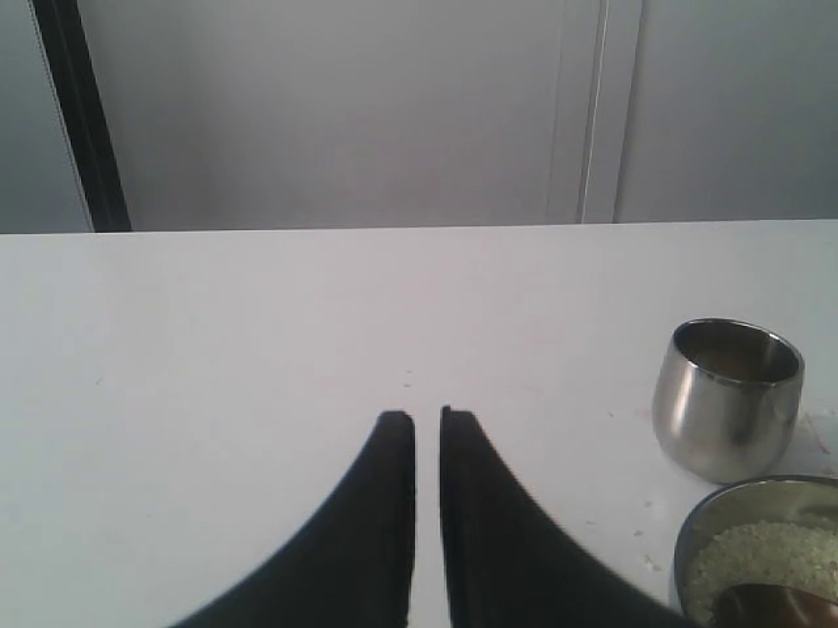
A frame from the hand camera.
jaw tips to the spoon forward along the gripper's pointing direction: 14 cm.
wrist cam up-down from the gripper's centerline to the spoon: Down by 18 cm.
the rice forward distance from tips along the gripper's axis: 16 cm.
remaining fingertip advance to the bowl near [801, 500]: 17 cm.
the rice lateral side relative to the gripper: Right.
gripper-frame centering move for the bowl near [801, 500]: Right by 20 cm; down by 15 cm.
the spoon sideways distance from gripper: Right by 15 cm.
